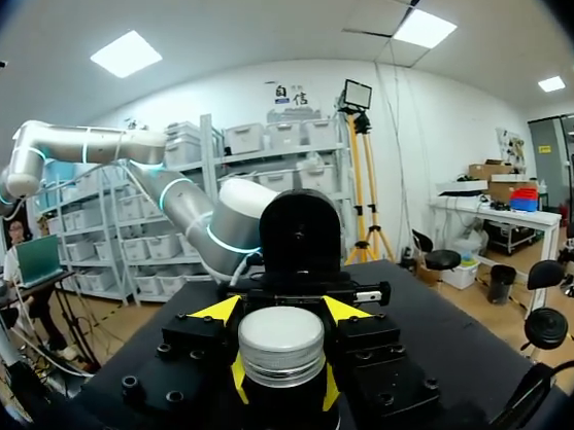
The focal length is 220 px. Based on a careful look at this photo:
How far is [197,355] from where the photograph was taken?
63 millimetres

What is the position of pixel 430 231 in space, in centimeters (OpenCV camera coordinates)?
(177.8, 19.5, 227.0)

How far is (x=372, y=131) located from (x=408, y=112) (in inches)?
24.60

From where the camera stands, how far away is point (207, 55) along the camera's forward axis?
169.2cm

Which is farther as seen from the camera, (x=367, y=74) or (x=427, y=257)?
(x=367, y=74)

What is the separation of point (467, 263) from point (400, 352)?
2263mm

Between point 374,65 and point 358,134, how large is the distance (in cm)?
110.6

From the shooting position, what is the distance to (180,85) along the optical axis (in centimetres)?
204.9

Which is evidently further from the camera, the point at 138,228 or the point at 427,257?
the point at 138,228

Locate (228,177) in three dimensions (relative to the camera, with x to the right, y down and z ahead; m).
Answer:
(-0.473, -0.307, 1.698)

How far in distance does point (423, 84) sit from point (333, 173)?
2.084 m

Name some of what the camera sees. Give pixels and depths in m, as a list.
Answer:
- cap (280, 344): 0.070 m

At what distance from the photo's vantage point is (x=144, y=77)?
169.6cm

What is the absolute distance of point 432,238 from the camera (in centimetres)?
222.5

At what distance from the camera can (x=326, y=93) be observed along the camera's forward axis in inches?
83.58

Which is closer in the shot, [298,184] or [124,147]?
[124,147]

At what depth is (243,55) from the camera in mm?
1831

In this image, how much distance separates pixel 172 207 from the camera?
408 millimetres
